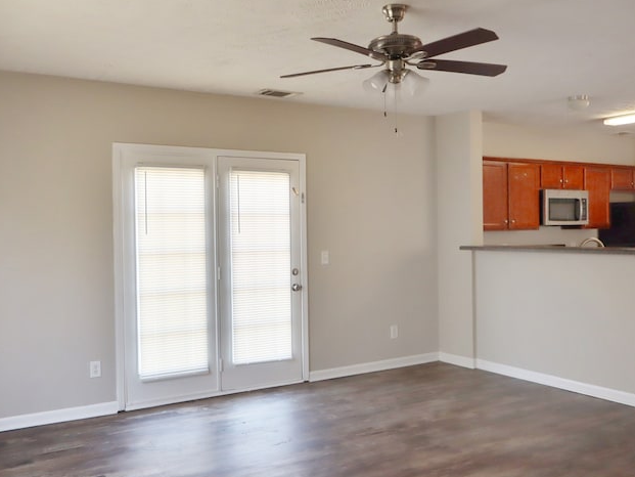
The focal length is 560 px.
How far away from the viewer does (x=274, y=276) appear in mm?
4912

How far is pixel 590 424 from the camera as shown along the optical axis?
3899 mm

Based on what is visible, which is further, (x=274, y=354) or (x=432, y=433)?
(x=274, y=354)

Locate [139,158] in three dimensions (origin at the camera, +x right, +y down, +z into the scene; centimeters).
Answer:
(-137, -62, 434)

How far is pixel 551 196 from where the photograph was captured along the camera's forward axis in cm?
644

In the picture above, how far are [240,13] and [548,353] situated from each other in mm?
3752

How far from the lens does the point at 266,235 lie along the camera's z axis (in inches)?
192

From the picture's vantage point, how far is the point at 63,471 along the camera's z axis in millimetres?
3232

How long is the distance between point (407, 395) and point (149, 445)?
2.08 m

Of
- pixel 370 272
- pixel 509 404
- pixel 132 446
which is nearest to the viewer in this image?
pixel 132 446

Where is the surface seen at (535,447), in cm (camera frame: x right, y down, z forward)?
(135, 129, 349)

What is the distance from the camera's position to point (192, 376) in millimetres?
4531

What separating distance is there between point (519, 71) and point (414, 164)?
176cm

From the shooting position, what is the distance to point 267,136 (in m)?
4.91

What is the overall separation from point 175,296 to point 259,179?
120 centimetres

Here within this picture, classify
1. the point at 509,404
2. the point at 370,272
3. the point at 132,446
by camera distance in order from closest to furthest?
1. the point at 132,446
2. the point at 509,404
3. the point at 370,272

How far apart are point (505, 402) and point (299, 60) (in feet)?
9.82

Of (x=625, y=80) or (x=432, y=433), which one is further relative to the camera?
(x=625, y=80)

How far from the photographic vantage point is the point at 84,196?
4.16 metres

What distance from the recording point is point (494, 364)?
17.5 ft

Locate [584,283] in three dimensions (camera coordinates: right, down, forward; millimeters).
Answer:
(2161, 360, 4584)

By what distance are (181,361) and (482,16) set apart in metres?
3.27
